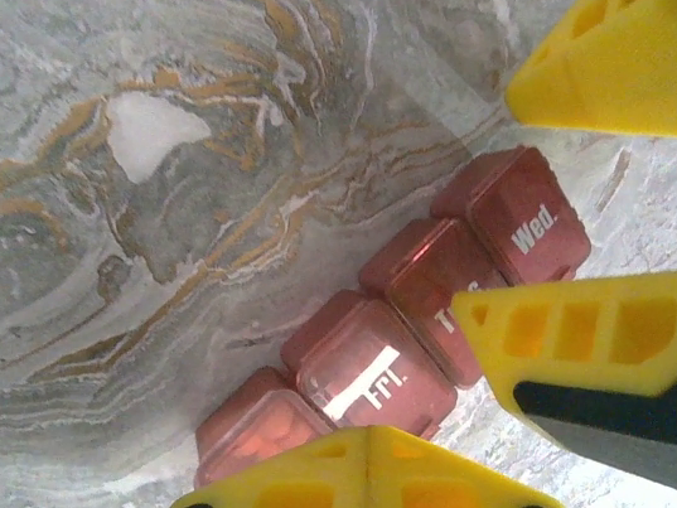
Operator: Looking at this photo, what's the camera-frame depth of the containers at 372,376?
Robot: 12 cm
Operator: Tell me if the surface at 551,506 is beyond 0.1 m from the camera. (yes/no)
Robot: no
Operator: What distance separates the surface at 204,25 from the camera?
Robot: 12 cm
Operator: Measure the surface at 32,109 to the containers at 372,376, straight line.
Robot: 9 cm
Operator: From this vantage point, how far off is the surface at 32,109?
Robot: 11 cm
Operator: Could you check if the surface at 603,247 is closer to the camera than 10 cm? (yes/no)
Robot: no
